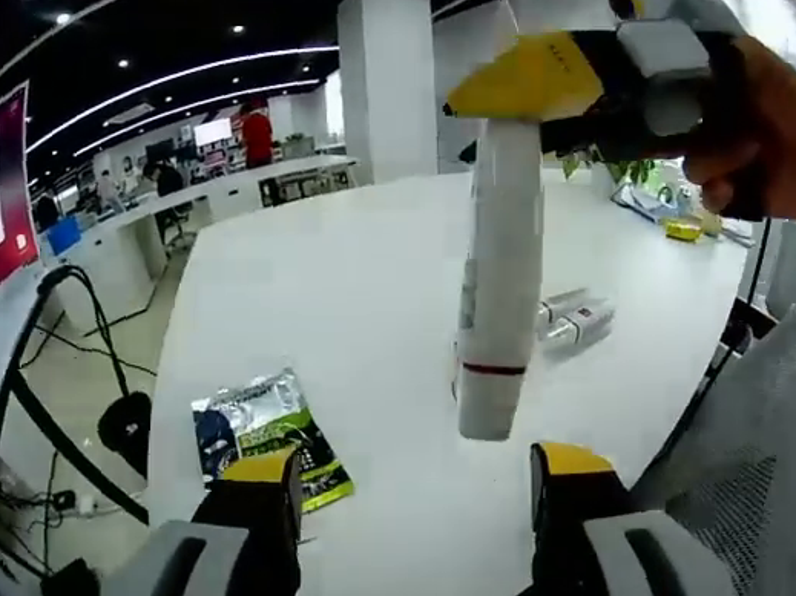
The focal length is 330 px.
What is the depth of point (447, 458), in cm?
22.8
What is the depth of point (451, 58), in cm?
293.6
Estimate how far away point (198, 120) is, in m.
4.390
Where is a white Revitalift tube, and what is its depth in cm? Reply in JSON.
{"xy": [503, 268], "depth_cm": 10.1}
